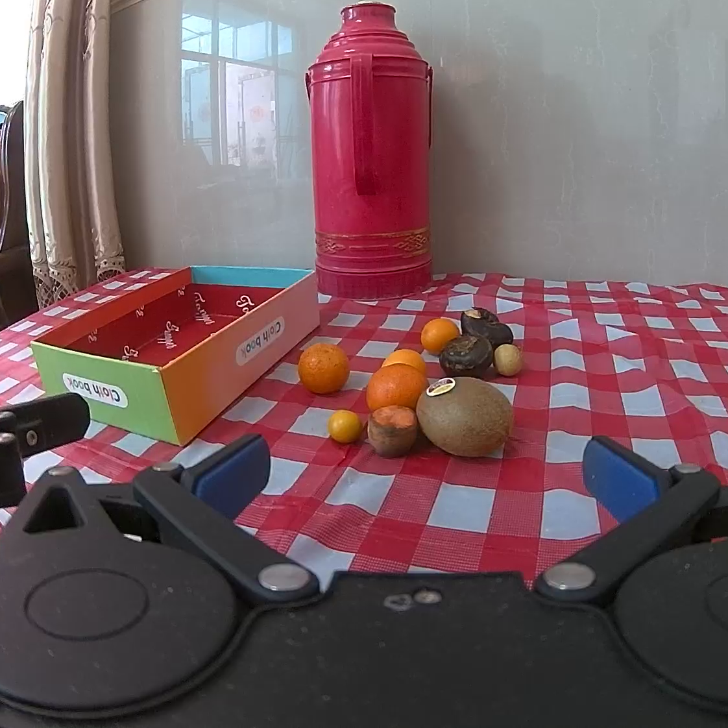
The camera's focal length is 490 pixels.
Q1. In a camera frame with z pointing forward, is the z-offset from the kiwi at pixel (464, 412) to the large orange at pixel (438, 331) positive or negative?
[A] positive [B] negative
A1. A

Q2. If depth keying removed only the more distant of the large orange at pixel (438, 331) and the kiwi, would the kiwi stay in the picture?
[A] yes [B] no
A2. A

